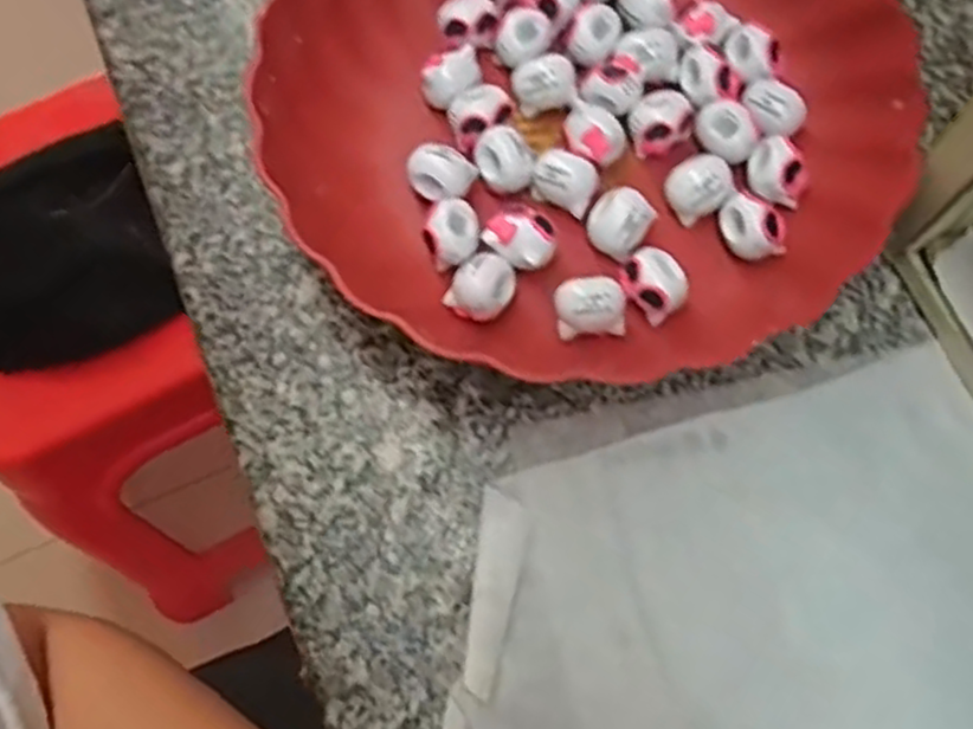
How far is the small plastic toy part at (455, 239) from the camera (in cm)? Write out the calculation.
Edge pixels: (449, 198), (449, 269)
Actual size ~ 2.7 cm
Size in the image = 269 - 198 = 71 px
Focal length ~ 850 px
Depth = focal length * actual size / size in the image = 850 * 2.7 / 71 = 32.3 cm
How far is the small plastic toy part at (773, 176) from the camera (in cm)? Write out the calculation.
Edge pixels: (776, 135), (777, 204)
Actual size ~ 2.7 cm
Size in the image = sqrt((777 - 776)**2 + (204 - 135)**2) = 69 px
Depth = focal length * actual size / size in the image = 850 * 2.7 / 69 = 33.3 cm
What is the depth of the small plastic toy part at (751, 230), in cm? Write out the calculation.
Edge pixels: (747, 192), (747, 261)
Actual size ~ 2.6 cm
Size in the image = 261 - 192 = 69 px
Depth = focal length * actual size / size in the image = 850 * 2.6 / 69 = 32.0 cm
